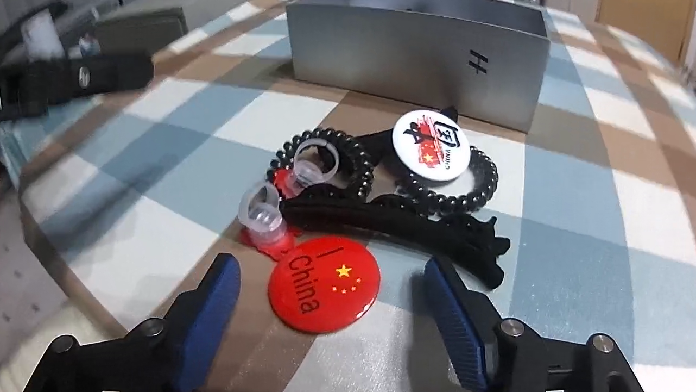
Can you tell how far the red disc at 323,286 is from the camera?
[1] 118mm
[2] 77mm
1

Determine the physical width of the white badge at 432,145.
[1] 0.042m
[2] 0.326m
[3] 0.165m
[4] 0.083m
1

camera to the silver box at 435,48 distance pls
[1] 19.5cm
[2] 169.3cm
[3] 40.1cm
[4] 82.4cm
1

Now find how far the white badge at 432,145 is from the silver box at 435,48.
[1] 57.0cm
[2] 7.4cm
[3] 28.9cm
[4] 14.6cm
2

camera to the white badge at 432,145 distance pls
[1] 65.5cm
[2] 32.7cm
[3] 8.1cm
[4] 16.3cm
4

